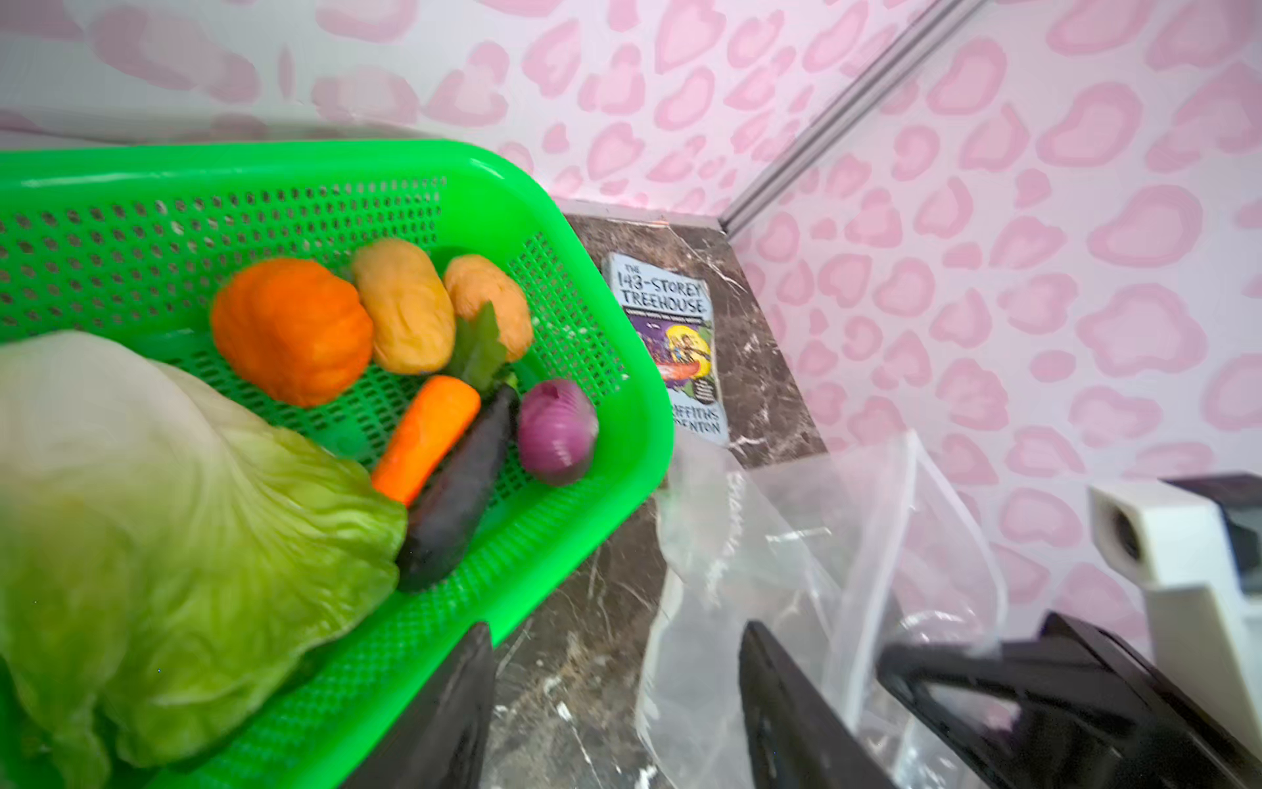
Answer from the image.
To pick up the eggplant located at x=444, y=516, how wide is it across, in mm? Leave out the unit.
37
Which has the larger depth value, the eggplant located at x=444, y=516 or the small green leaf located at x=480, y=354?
small green leaf
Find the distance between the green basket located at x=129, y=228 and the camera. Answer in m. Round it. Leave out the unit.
0.21
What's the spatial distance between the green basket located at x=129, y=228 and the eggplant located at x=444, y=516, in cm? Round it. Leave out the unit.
20
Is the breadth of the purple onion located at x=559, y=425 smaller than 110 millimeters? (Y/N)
Y
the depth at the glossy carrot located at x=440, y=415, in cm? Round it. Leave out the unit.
29
